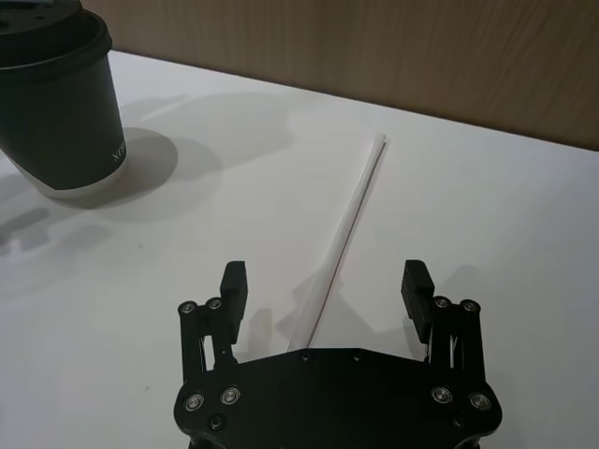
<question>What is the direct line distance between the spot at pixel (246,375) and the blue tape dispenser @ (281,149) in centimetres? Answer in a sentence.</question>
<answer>I can't find the blue tape dispenser in this picture.</answer>
<question>Work out how far the straw is from the camera's viewpoint. [centimetres] Answer in a sentence.</question>
<answer>It's roughly 25.0 cm from the lens.</answer>
